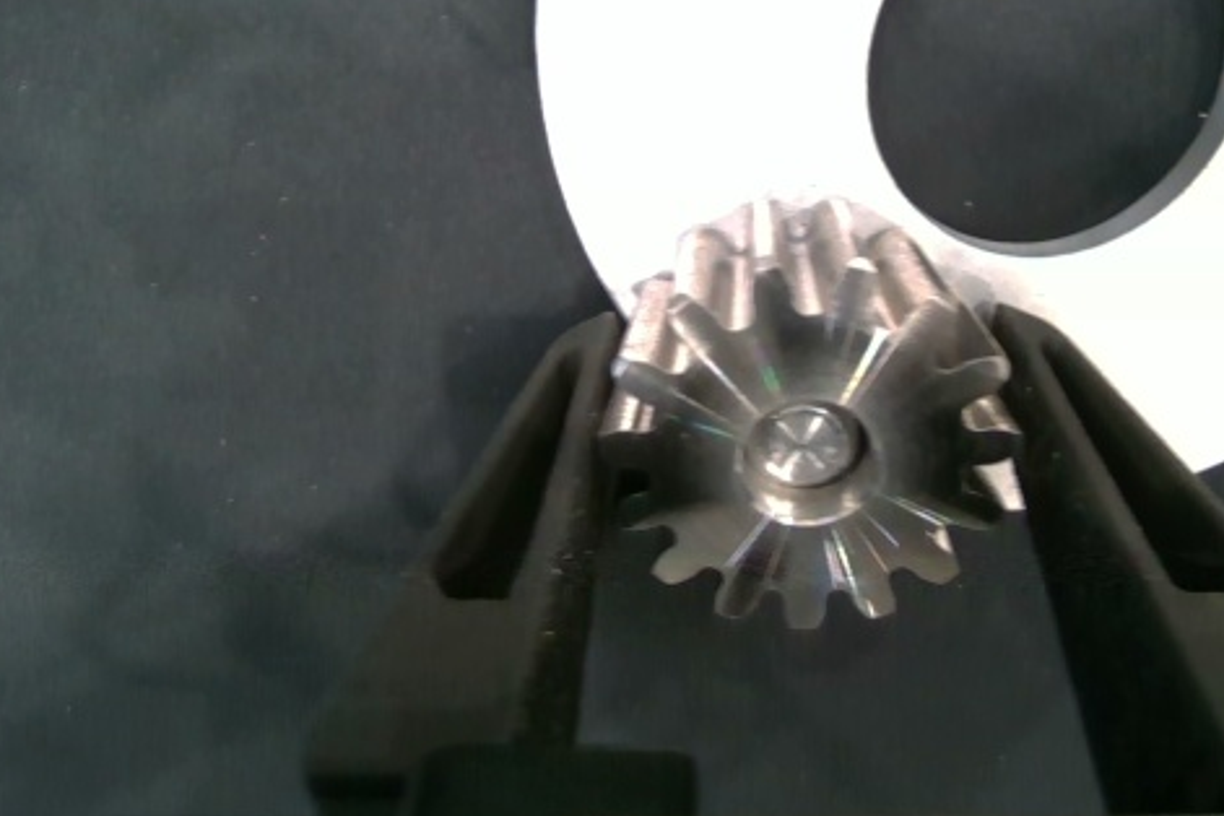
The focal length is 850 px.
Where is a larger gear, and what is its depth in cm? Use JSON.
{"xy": [806, 450], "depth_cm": 10.2}
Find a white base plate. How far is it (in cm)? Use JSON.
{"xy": [739, 66], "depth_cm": 11.3}
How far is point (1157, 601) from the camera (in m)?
0.07
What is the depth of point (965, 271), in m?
0.12
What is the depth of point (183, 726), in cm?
18.1
